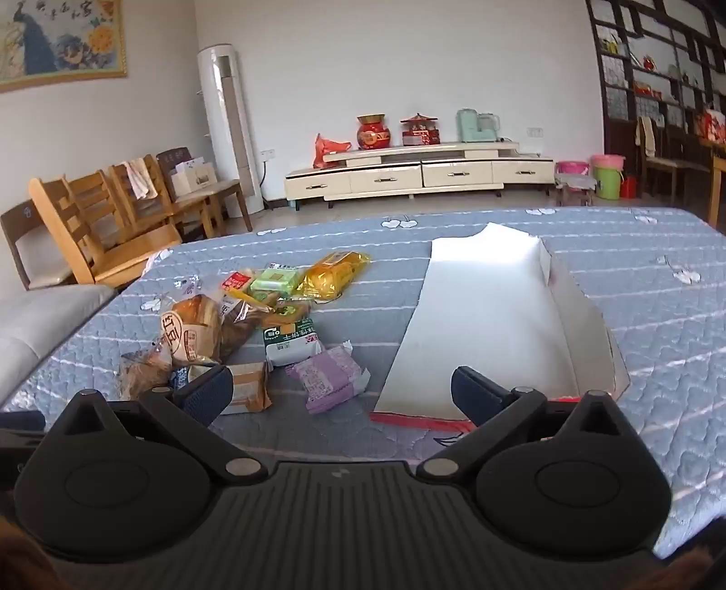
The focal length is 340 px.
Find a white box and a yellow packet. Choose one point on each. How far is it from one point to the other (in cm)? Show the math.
White box: pixel (187, 181), depth ≈ 212.9 cm
Yellow packet: pixel (323, 281), depth ≈ 39.8 cm
Difference in the image plane ≈ 131.2 cm
Depth difference = 212.9 − 39.8 = 173.1 cm
Total distance = √(difference in the image plane² + depth difference²) = √(131.2² + 173.1²) = 217.2 cm
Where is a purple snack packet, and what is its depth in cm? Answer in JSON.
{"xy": [331, 377], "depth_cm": 25.4}
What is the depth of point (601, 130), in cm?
200.9
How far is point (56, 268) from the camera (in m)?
1.184
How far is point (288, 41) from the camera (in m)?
2.258
